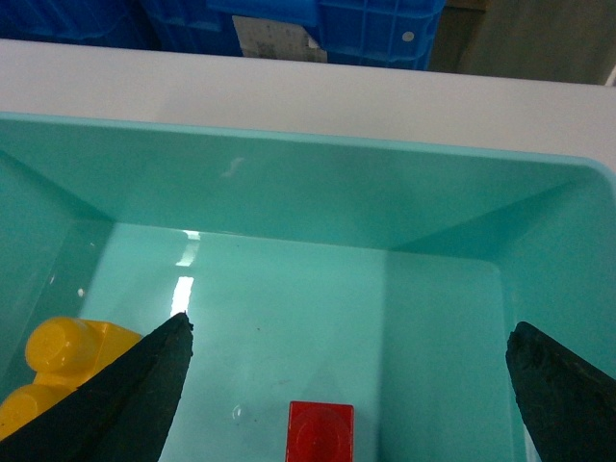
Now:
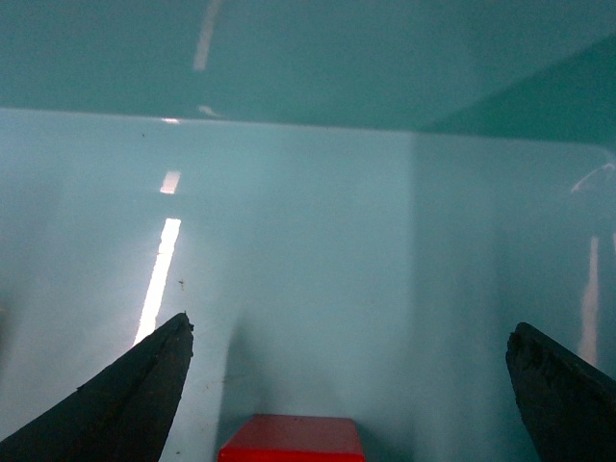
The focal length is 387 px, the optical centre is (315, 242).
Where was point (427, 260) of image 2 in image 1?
[397, 322]
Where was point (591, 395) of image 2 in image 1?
on the gripper
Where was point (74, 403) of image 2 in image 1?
on the gripper
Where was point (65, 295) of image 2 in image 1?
[197, 335]
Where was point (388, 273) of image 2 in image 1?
[375, 329]
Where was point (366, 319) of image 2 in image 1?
[363, 354]
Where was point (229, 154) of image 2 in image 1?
[288, 259]
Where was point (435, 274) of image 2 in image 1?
[401, 331]
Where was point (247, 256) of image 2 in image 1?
[298, 317]
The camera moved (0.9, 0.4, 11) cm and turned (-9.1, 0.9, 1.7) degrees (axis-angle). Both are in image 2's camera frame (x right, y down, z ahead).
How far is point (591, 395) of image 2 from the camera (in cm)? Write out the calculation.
Same point in image 1: it moves with the camera, so can't triangulate
Depth by eye ≈ 7.4 cm
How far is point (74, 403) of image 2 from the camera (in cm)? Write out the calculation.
Same point in image 1: it moves with the camera, so can't triangulate
Depth by eye ≈ 6.8 cm
